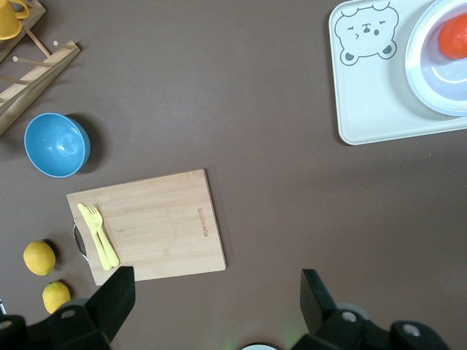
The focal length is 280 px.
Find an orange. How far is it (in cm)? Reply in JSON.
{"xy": [453, 34], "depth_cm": 48.4}
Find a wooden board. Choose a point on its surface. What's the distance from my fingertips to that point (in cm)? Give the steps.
Where the fingertips would meet: pixel (218, 285), depth ≈ 16.4 cm
Wooden board: pixel (161, 226), depth ≈ 64.3 cm
Forward = object depth - fingertip depth = 64.3 - 16.4 = 47.9 cm
Right of the fingertips ≈ -15.8 cm
Down from the fingertips ≈ 4.8 cm
Total distance = √(forward² + right² + down²) = √(47.9² + (-15.8)² + 4.8²) = 50.7 cm
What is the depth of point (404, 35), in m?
0.527
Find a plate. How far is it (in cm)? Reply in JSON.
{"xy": [436, 76], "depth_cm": 53.6}
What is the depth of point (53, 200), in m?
0.670
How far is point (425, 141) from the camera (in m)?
0.561
